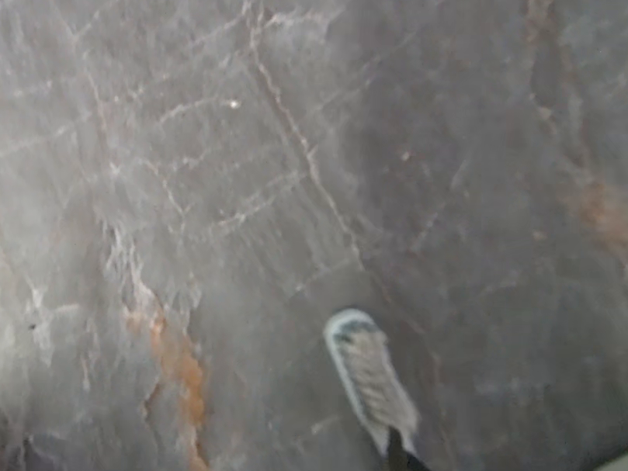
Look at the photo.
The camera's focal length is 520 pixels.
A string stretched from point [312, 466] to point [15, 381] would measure 6.5 centimetres.
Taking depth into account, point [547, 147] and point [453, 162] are 2.2 centimetres apart.
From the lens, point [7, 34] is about 9.1 centimetres away.
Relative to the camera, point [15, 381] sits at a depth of 9.6 centimetres.
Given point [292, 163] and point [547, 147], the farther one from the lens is point [547, 147].
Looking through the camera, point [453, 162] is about 12.6 centimetres away.
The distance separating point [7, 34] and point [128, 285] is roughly 5.4 centimetres.
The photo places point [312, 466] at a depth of 11.9 centimetres.
